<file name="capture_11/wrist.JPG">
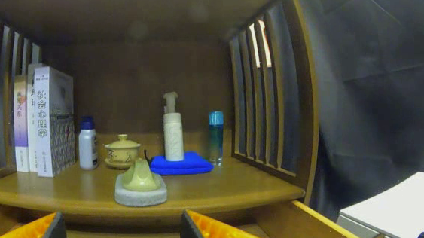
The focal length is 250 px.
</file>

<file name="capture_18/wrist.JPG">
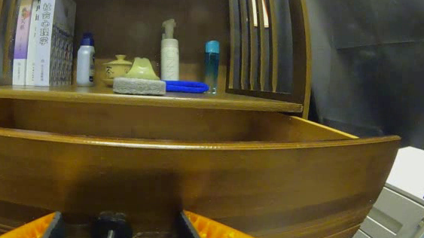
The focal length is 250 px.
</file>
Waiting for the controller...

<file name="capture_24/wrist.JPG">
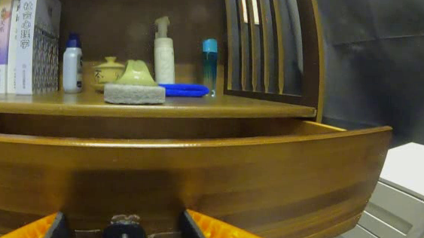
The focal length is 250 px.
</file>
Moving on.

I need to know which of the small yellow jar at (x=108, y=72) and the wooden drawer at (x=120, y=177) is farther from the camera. It's the small yellow jar.
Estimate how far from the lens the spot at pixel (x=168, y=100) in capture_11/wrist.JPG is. Estimated at 0.580m.
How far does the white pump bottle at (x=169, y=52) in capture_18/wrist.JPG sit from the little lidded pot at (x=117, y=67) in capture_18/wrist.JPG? approx 0.135m
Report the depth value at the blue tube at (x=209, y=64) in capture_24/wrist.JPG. Approximately 0.541m.
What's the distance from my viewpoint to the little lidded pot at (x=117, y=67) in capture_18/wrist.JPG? 0.487m, roughly.
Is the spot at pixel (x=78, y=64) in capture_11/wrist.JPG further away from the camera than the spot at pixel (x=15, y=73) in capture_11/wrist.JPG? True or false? True.
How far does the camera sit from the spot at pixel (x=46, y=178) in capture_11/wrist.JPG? It's about 0.374m away.
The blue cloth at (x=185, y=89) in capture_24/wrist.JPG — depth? Depth: 0.459m.
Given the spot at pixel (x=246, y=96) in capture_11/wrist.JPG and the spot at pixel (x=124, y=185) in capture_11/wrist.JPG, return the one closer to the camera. The spot at pixel (x=124, y=185) in capture_11/wrist.JPG, it seems.
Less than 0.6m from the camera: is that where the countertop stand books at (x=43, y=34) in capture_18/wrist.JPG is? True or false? True.
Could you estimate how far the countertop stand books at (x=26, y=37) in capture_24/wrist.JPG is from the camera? Looks like 0.303m.
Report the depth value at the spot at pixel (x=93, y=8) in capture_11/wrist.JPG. About 0.375m.
